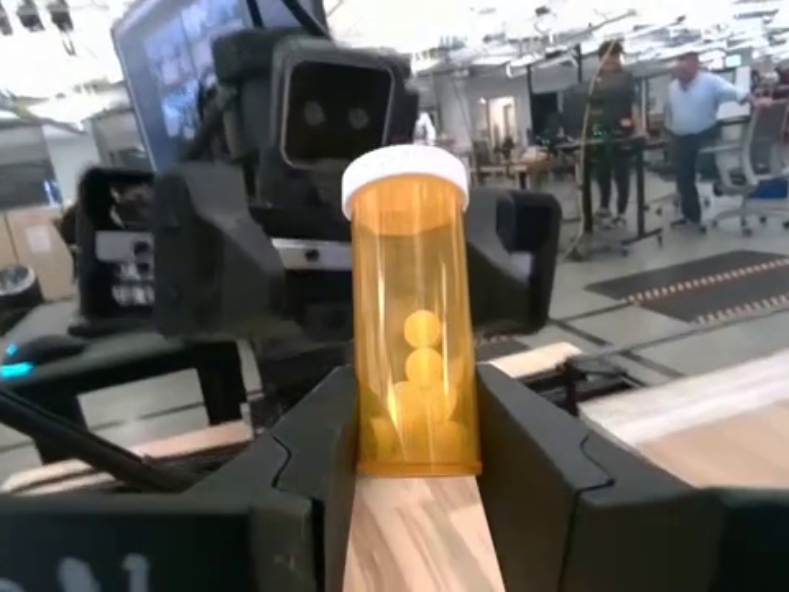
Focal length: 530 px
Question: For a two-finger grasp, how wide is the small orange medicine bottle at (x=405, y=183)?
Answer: It measures about 2.2 centimetres.

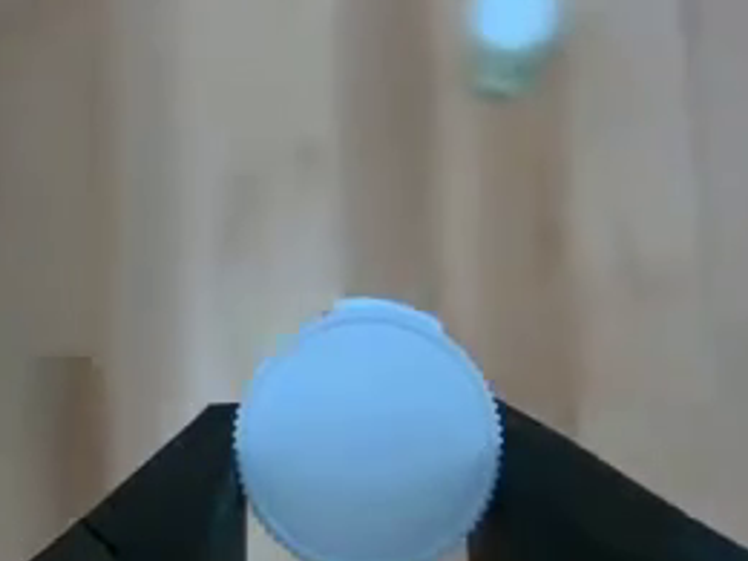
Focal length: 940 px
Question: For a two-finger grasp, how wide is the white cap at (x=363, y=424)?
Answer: It measures about 2.6 centimetres.

